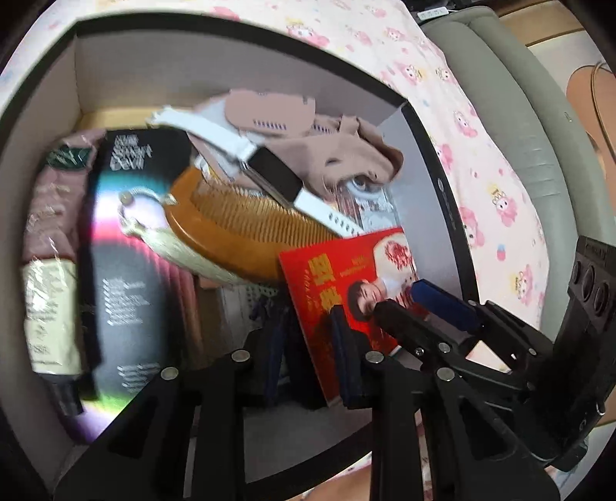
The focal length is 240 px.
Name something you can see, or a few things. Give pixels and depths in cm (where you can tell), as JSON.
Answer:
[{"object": "red booklet", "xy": [339, 262], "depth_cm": 14.2}, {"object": "white smartwatch", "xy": [275, 169], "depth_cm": 14.8}, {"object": "black carton", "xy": [131, 239], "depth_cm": 9.7}, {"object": "wooden comb", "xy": [239, 223], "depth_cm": 12.9}, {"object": "black box", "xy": [431, 154], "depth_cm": 18.3}, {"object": "grey padded seat", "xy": [520, 115]}]

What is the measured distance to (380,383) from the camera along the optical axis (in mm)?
64

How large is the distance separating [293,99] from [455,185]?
0.356m

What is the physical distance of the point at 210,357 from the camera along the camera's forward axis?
10.9 cm

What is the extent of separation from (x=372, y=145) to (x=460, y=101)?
506mm

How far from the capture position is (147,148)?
110mm

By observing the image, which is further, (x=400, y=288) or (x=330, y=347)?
(x=400, y=288)

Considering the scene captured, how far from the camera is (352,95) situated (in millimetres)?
176

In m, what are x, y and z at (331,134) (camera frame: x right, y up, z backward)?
(0.019, 0.090, -0.164)

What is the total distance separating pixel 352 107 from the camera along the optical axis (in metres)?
0.190

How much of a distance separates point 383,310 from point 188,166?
0.472 feet

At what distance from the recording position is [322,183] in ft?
0.507

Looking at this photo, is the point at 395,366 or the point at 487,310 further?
the point at 487,310

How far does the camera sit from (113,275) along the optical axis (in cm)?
8.9

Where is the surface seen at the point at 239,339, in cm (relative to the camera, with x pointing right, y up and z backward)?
(-3.7, -4.7, -12.1)

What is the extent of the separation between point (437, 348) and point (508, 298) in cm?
40.4

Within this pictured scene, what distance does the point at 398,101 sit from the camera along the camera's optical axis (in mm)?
191

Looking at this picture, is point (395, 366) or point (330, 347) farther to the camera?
point (330, 347)
